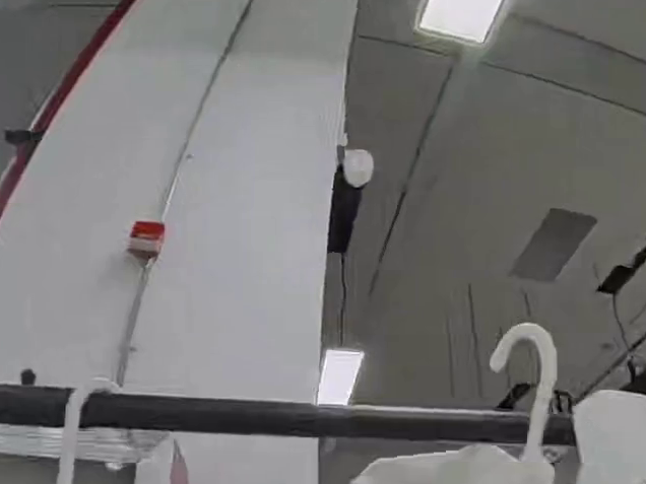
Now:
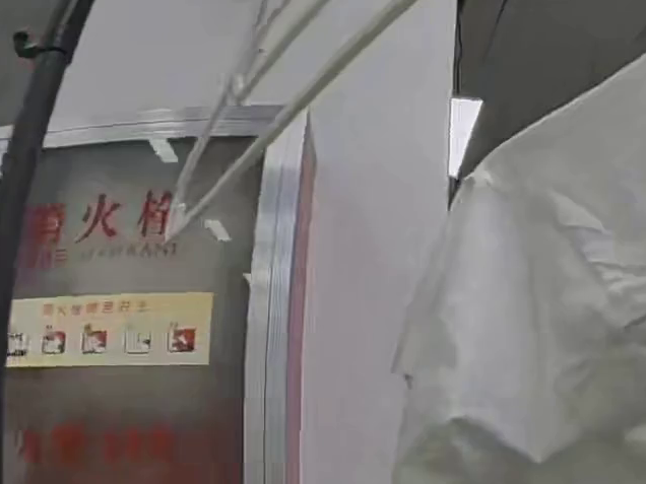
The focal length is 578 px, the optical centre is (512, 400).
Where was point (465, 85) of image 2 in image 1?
[348, 332]
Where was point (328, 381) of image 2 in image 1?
out of view
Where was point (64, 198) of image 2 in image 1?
out of view
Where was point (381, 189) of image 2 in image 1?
out of view
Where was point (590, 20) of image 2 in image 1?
[465, 263]
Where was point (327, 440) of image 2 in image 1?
out of view
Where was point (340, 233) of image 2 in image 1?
out of view
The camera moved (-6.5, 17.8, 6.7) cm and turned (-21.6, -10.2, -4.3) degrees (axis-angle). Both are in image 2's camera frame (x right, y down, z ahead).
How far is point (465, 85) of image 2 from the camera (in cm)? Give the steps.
Match in image 1: (348, 332)
Lens distortion: too large to triangulate
Estimated depth ≈ 473.0 cm
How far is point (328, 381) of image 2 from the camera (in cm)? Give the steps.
Match in image 1: out of view, so can't triangulate
Estimated depth ≈ 110.9 cm
